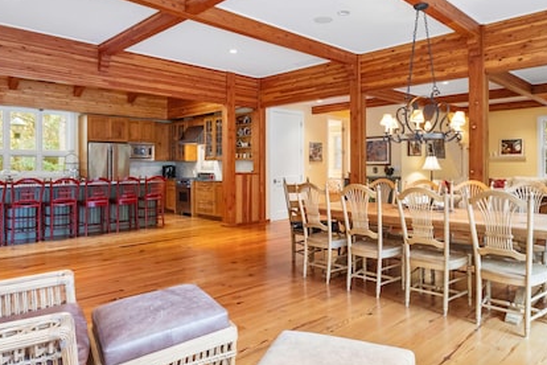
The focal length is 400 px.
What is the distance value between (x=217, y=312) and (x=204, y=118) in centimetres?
759

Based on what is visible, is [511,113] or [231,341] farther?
[511,113]

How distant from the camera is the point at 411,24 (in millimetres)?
4650

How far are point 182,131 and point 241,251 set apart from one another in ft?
17.4

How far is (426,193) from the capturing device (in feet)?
10.2

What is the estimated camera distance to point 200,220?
28.6ft

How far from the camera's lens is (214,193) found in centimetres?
858

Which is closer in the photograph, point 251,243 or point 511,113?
point 251,243

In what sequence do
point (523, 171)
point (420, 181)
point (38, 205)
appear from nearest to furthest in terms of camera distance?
point (420, 181)
point (38, 205)
point (523, 171)

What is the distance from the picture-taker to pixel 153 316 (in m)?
2.01

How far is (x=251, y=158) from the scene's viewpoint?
853 cm

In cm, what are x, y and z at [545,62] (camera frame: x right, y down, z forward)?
(312, -137, 430)

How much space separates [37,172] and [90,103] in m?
1.79

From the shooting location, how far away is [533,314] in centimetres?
297

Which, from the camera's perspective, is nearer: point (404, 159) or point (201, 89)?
point (201, 89)

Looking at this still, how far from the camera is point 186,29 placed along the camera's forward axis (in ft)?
16.6

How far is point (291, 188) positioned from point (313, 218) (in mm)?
581

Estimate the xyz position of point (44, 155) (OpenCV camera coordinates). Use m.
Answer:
(-4.84, -0.59, 8.72)

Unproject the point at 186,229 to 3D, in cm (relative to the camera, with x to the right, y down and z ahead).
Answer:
(-158, 86, 748)

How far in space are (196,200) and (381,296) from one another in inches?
244

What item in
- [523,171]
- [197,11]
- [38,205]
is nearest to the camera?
[197,11]

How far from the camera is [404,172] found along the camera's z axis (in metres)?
9.46

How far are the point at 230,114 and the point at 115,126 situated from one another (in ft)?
10.6
